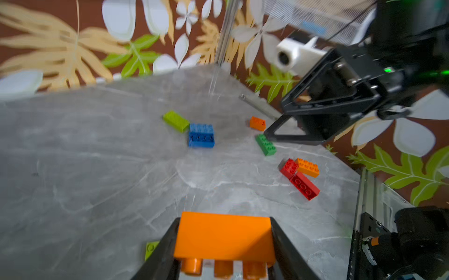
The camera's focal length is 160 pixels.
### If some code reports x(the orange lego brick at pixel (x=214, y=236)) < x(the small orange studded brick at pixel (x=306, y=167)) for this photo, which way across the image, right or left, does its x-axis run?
right

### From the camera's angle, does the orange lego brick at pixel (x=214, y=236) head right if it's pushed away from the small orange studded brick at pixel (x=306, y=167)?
no

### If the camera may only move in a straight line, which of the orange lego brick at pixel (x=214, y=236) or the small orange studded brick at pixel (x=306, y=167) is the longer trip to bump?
the small orange studded brick

